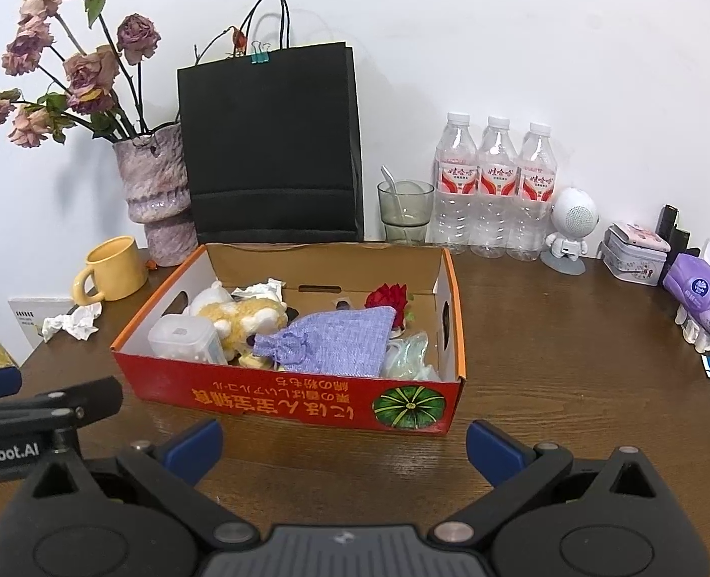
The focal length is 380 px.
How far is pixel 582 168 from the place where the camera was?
1.749 feet

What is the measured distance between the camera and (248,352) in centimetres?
37.9

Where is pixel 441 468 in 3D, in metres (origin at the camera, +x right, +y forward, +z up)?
(0.074, 0.282, -0.149)

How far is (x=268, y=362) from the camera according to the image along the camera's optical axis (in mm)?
370

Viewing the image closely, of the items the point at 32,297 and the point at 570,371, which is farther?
the point at 32,297

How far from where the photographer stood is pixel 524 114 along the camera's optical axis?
1.668ft

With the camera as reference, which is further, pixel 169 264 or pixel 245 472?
pixel 169 264

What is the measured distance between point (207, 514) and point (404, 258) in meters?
0.436

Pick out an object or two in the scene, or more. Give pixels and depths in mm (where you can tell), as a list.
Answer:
- crumpled white tissue (70, 322): 459 mm
- red cardboard box (289, 404): 311 mm
- purple pouch (335, 341): 328 mm
- purple tissue pack (703, 293)

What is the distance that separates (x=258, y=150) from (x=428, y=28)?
0.318 meters

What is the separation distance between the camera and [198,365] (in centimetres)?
29.6

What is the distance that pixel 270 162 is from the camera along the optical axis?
1.629ft

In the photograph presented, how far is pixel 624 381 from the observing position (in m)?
0.347

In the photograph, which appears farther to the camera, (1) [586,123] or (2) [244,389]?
(1) [586,123]

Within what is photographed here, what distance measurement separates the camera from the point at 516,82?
0.482 metres

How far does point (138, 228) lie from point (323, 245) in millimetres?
490

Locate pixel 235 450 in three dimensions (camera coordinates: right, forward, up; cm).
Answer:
(-10.8, 30.1, -14.3)

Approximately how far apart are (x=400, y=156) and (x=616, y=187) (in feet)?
1.289
